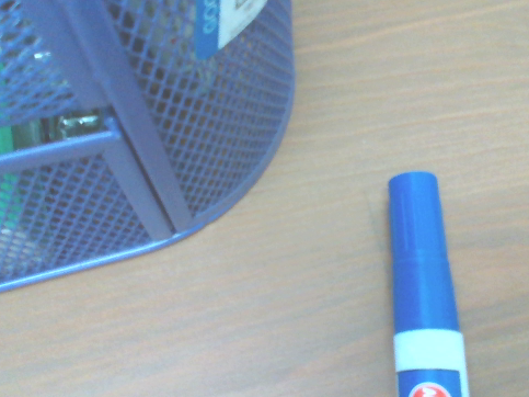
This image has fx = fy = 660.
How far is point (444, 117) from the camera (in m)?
0.19
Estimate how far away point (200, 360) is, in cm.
16.5
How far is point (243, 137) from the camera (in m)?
0.16
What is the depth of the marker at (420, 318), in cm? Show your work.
Real span ≈ 1.4 cm
Endpoints: (394, 321), (457, 315)
Apparent span = √((457 − 394)² + (321 − 315)²) = 63 px
Distance from the camera = focal length × real span ÷ apparent span = 660 × 1.4 ÷ 63 = 14.7 cm
